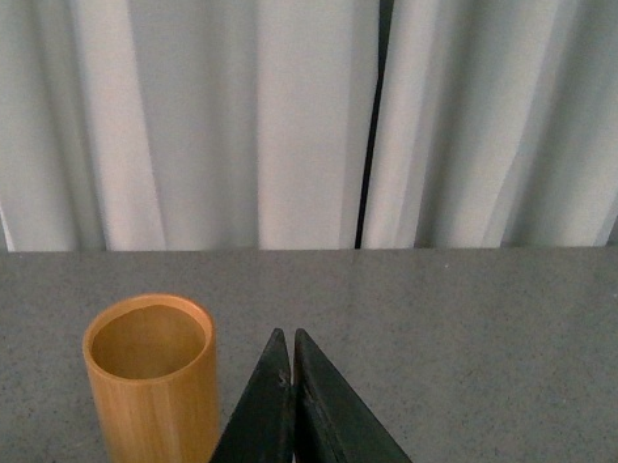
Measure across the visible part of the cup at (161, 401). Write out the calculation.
Real size ≈ 7.5 cm
Edges: (96, 405), (217, 399)
Size in the image = √((217 - 96)² + (405 - 399)²) = 121 px
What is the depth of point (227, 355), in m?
0.49
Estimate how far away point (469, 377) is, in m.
0.46
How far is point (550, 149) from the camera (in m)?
0.63
